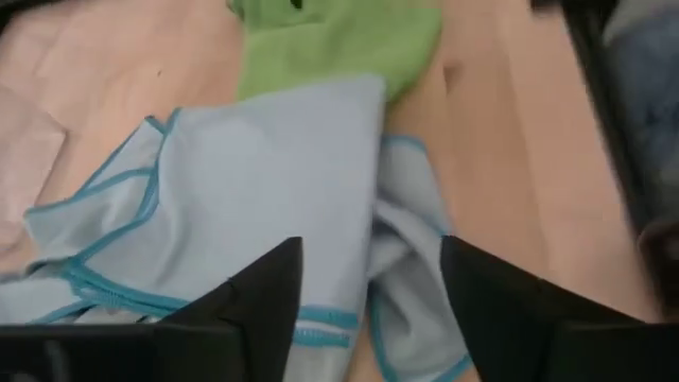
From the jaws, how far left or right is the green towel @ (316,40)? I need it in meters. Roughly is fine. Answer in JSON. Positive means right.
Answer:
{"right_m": -0.03}
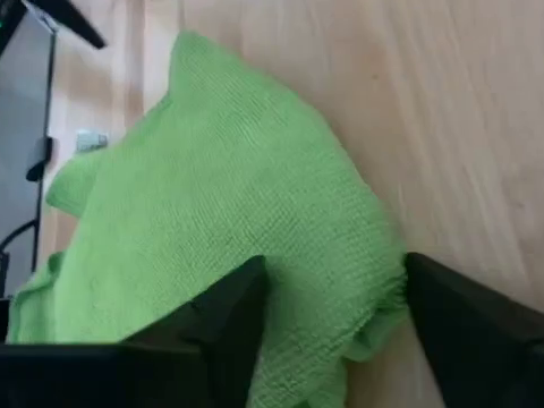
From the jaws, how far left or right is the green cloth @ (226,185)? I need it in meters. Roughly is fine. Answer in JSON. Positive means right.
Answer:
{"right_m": -0.04}
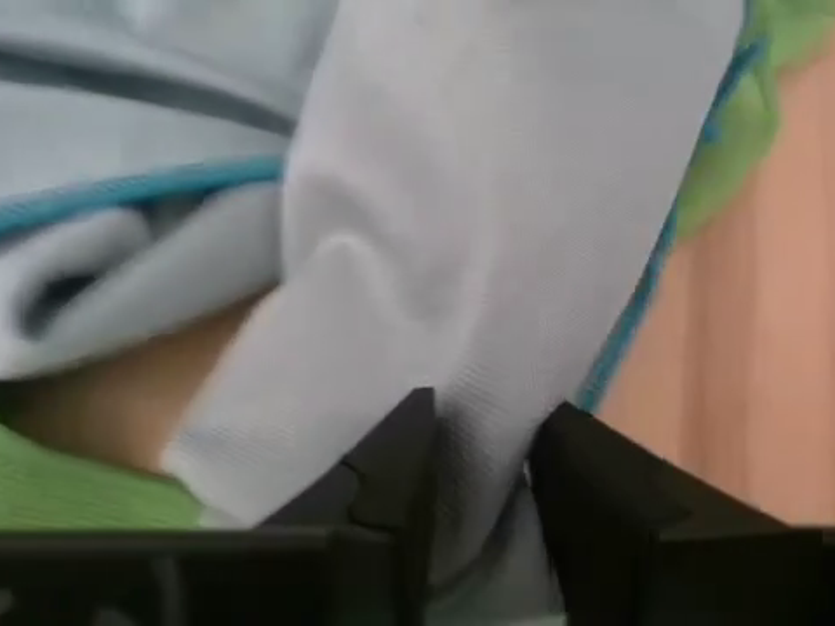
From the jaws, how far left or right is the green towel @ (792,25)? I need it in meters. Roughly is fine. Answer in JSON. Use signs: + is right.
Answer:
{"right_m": 0.11}
